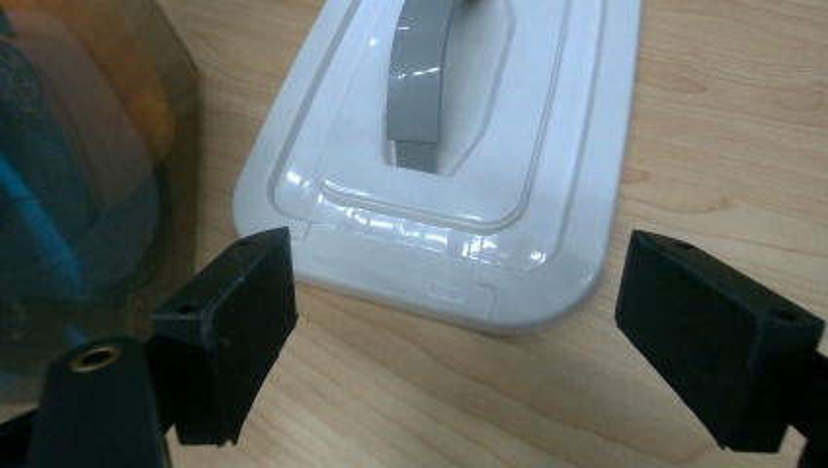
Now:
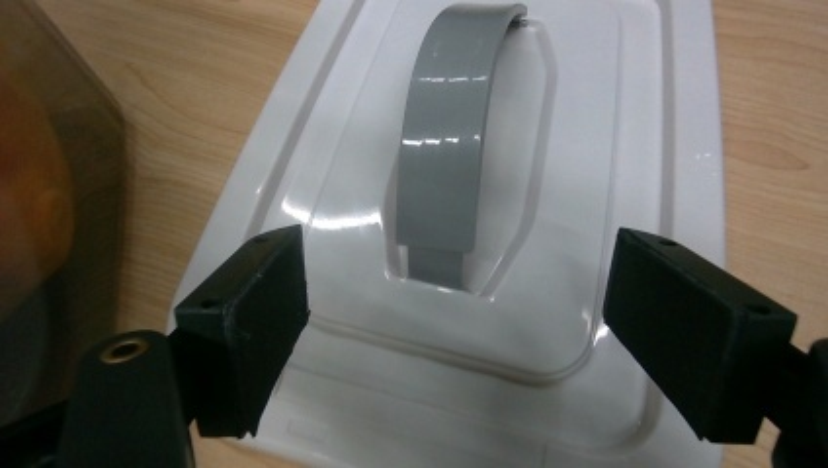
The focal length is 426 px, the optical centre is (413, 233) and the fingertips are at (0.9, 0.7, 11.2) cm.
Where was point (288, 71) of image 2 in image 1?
[314, 31]
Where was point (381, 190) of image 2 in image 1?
[380, 111]
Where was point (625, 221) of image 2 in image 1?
[558, 125]
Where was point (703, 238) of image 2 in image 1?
[611, 139]
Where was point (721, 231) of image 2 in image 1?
[625, 134]
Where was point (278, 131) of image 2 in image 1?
[306, 73]
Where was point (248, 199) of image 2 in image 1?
[285, 122]
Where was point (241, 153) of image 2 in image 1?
[279, 91]
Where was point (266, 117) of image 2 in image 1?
[298, 64]
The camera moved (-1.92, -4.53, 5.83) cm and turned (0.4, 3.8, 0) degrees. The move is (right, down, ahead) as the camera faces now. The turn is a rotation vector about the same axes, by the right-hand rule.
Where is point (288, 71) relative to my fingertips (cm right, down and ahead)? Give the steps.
Same point in image 1: (314, 31)
Lens distortion: small
Corrected for the turn = (314, 31) rotated by (-0.4, -3.8, 0) degrees = (284, 31)
Parallax in y = 31 - 71 = -40 px
Pixels from centre = 31 - 233 = -202 px
Depth = (focal length · move down - pixels from centre · move ahead) / parallax = (426 · (-4.53) - (-202) · 5.83) / (-40) = (-1929.78 - (-1177.66)) / (-40) = -752.12 / (-40) = 18.8 cm
Right of the camera = (x - centre x) · depth / focal length = (288 - 413) · 18.8 / 426 = -5.5 cm
Down from the camera = (y - centre y) · depth / focal length = (71 - 233) · 18.8 / 426 = -7.1 cm
Offset = (right, down, depth) - fingertips = (-5.5, -7.1, 18.8) - (0.9, 0.7, 11.2) = (-6.4, -7.8, 7.6) cm
Would closing now pinch that exact spot? no
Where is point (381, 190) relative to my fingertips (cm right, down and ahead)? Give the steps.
Same point in image 1: (380, 111)
Lens distortion: small
Corrected for the turn = (380, 111) rotated by (-0.4, -3.8, 0) degrees = (351, 113)
Parallax in y = 113 - 190 = -77 px
Pixels from centre = 113 - 233 = -120 px
Depth = (focal length · move down - pixels from centre · move ahead) / parallax = (426 · (-4.53) - (-120) · 5.83) / (-77) = (-1929.78 - (-699.6)) / (-77) = -1230.18 / (-77) = 16.0 cm
Right of the camera = (x - centre x) · depth / focal length = (381 - 413) · 16.0 / 426 = -1.2 cm
Down from the camera = (y - centre y) · depth / focal length = (190 - 233) · 16.0 / 426 = -1.6 cm
Offset = (right, down, depth) - fingertips = (-1.2, -1.6, 16.0) - (0.9, 0.7, 11.2) = (-2.1, -2.3, 4.8) cm
Would closing now pinch that exact spot? no
